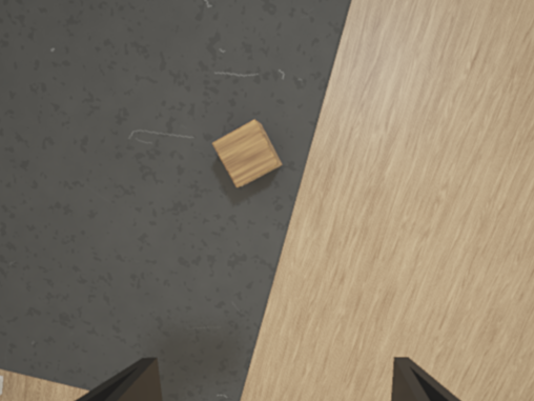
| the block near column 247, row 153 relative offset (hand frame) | 2.7 cm left / 7.3 cm up / 12.4 cm forward |
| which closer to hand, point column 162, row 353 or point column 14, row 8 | point column 162, row 353 |
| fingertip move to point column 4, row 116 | 20.0 cm left / 9.8 cm up / 15.6 cm forward |
